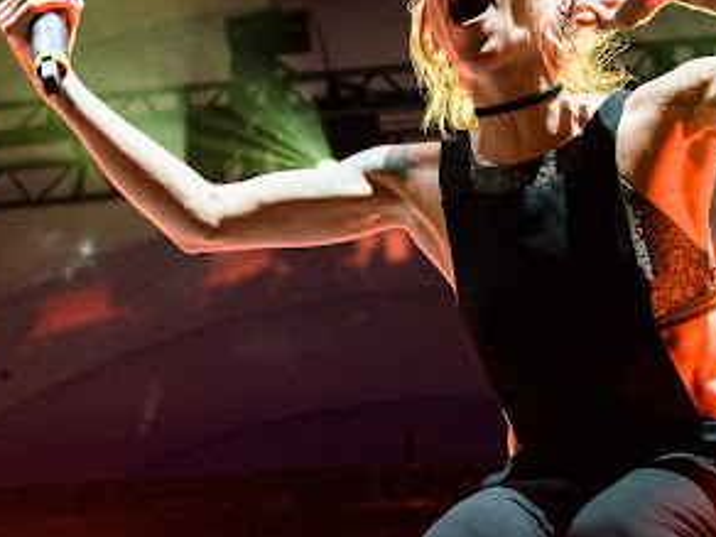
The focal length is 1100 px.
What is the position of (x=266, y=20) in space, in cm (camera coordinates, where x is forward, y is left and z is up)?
(830, 70, 188)

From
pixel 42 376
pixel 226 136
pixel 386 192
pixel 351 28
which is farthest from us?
pixel 42 376

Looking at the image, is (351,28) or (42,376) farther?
(42,376)

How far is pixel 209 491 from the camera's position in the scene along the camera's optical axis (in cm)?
1167

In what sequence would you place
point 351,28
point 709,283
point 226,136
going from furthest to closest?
point 351,28, point 226,136, point 709,283

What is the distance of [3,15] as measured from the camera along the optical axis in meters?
1.82

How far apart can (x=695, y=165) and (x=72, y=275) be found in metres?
11.3

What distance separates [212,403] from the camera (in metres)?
13.8

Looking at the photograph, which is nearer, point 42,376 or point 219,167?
point 219,167

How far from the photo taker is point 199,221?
1.76m

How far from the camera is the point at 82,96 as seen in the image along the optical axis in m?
1.76

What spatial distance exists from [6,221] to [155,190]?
10.2m

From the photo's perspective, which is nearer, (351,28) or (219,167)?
(219,167)

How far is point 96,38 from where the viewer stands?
1034 cm

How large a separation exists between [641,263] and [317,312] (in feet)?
39.0

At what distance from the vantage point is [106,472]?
13833 millimetres

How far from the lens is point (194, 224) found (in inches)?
69.2

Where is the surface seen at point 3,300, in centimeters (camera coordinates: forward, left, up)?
(1227, 401, -36)

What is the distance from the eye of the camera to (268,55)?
27.3 feet

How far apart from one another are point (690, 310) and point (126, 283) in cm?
1137

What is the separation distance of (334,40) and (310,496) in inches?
184

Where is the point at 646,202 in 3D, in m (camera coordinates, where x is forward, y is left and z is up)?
(1.52, -0.39, 0.09)

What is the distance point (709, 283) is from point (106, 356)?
12.3 meters
